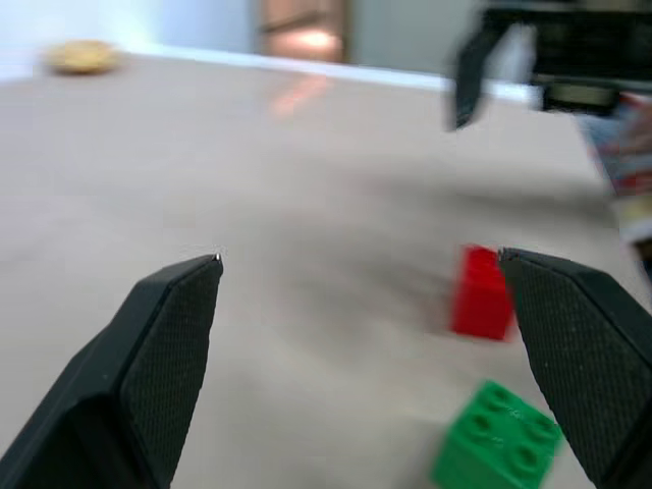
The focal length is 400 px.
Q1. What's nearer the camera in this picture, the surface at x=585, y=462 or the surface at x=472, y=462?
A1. The surface at x=585, y=462, by the look of it.

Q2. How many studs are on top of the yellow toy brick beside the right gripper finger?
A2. The toy brick with studs beside the right finger is green, not yellow, and it shows four studs.

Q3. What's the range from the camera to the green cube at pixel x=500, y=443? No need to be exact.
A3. Approximately 13 centimetres.

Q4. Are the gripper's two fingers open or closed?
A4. Open

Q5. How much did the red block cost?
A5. Can't tell from the photo

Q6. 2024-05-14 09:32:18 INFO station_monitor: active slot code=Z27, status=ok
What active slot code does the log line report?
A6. The log line reports the active slot code as Z27.

